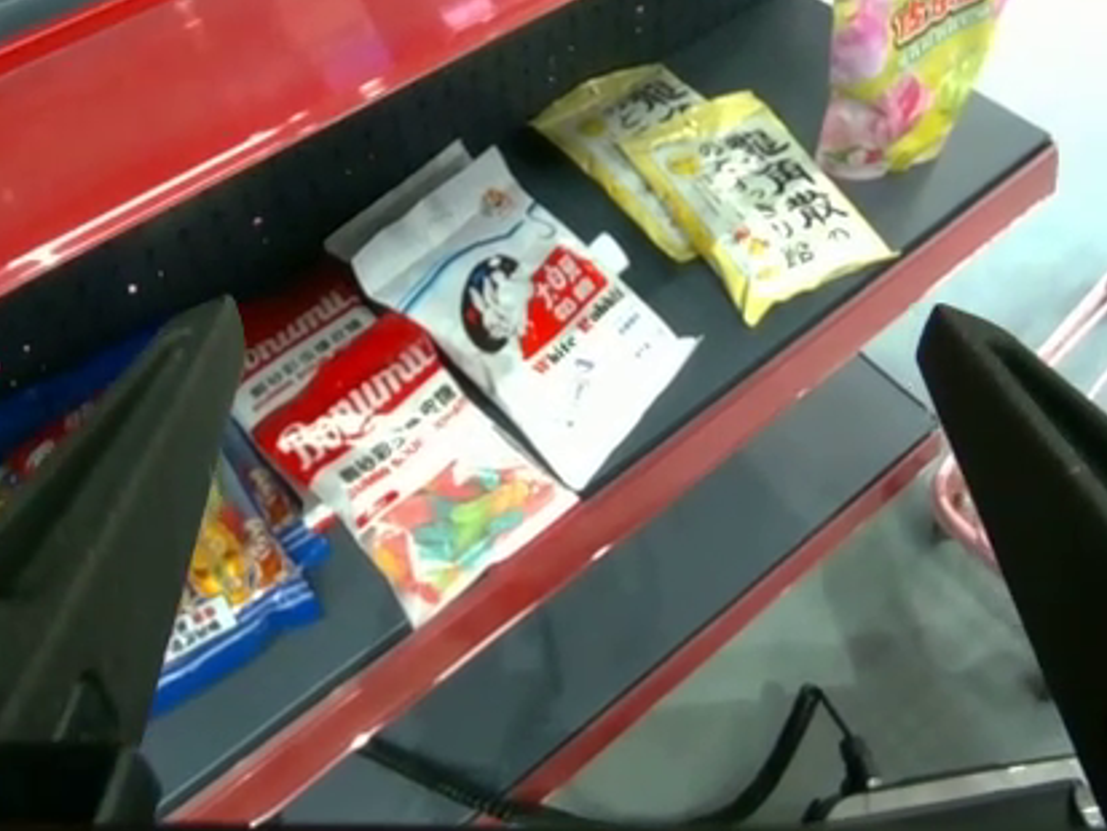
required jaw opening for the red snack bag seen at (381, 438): 106mm
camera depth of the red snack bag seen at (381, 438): 544mm
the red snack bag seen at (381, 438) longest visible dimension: 167mm
